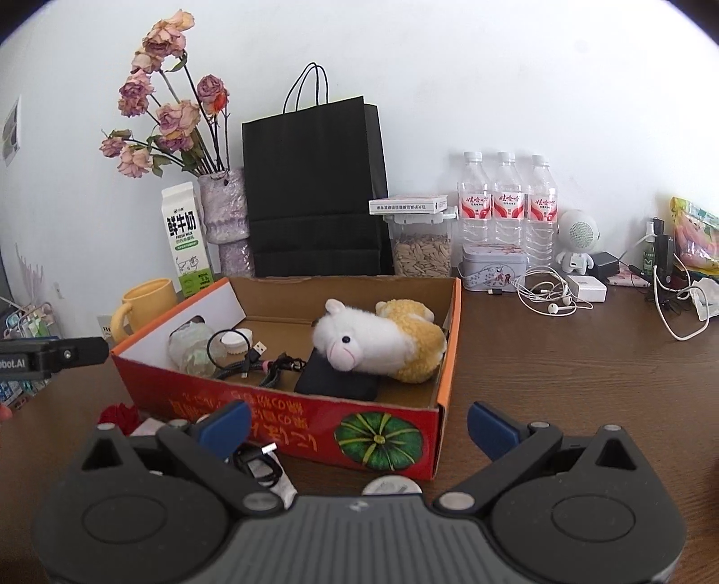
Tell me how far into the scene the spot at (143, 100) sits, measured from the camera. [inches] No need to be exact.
Approximately 18 inches.
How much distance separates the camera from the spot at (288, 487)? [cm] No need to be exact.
Approximately 21 centimetres.
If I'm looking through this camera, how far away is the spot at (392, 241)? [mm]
Approximately 539 millimetres.
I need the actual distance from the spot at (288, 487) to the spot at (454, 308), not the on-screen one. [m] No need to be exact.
Approximately 0.21 metres.
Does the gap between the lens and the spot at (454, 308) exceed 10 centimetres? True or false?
True.
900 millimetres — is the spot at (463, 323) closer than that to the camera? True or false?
True.
